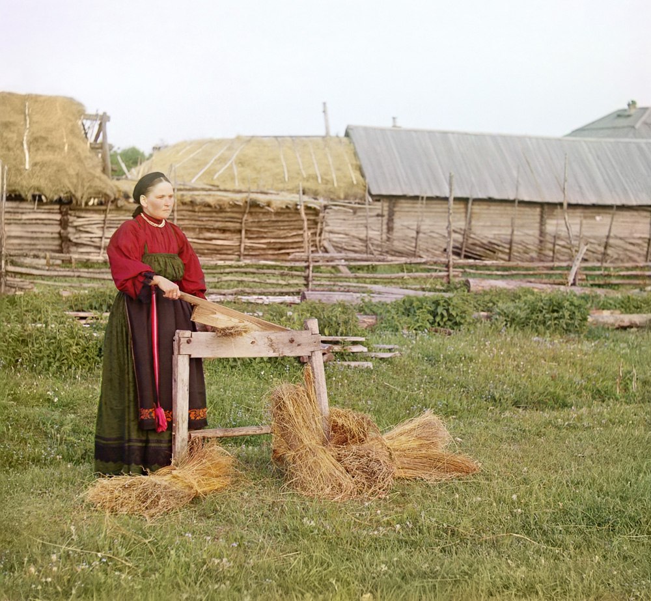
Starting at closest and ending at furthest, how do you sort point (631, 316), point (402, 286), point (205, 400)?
1. point (205, 400)
2. point (631, 316)
3. point (402, 286)

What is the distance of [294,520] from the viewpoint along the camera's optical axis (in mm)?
3391

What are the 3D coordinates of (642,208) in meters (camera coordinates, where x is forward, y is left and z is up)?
(21.09, -9.32, 2.71)

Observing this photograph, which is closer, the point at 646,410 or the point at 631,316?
the point at 646,410

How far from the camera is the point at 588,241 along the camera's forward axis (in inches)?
805

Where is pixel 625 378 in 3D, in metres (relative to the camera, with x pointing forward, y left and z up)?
(6.73, -2.81, -0.73)

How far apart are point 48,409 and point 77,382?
2.83 ft

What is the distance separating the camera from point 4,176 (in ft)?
33.2

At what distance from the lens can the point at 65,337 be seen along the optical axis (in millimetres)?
6715

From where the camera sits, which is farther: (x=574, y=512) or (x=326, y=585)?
(x=574, y=512)

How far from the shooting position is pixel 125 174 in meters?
19.9

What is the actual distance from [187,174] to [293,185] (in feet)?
9.48

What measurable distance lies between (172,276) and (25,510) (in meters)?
1.45

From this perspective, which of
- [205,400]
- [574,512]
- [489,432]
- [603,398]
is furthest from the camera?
[603,398]

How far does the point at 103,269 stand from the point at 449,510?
1294 centimetres

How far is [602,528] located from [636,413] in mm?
2667

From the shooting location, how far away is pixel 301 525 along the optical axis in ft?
10.9

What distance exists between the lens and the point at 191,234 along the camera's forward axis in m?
17.4

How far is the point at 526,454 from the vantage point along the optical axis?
15.0 feet

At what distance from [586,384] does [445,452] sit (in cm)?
290

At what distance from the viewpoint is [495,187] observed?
19.9m

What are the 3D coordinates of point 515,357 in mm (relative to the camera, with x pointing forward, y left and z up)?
(7320, -1940, -584)

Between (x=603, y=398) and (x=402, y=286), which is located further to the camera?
(x=402, y=286)
